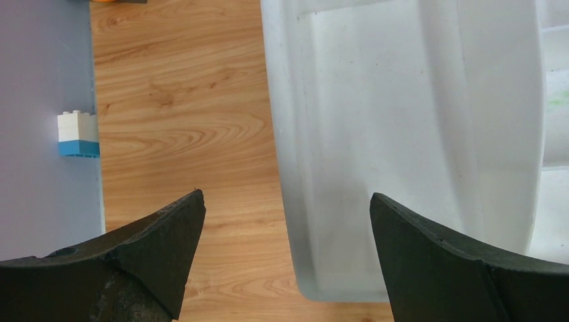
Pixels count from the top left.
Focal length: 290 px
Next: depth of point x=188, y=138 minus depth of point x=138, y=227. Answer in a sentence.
Point x=188, y=138 is 0.298 m farther back.
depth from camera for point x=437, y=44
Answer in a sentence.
Point x=437, y=44 sits about 0.157 m away.
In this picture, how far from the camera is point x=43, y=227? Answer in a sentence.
The camera is 0.369 m from point x=43, y=227.
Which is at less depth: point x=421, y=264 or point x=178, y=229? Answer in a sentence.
Point x=421, y=264 is closer.
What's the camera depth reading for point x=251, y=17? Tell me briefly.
Approximately 0.388 m.
